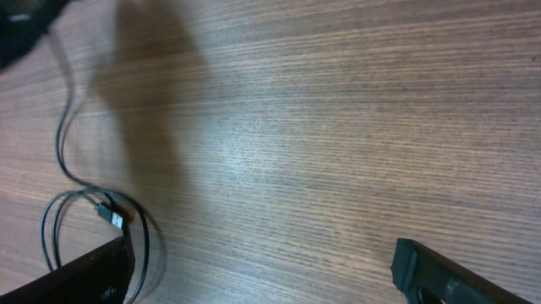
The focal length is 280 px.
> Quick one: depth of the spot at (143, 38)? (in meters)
0.242
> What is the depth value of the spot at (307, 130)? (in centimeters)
18.0
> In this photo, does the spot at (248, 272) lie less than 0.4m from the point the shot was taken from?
Yes.
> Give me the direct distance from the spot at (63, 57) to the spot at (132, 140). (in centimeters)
14.0
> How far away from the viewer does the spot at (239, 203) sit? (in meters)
0.199
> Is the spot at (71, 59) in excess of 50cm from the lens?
No.
